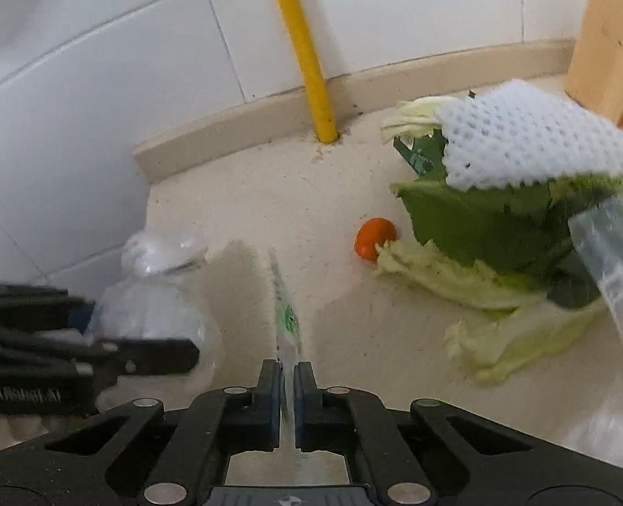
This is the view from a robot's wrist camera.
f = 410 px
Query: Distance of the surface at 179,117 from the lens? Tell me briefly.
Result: 369 millimetres, roughly.
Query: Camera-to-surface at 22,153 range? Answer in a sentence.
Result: The depth is 338 millimetres.
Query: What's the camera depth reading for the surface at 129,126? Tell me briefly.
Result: 359 millimetres.
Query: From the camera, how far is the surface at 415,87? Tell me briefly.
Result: 387 millimetres from the camera.
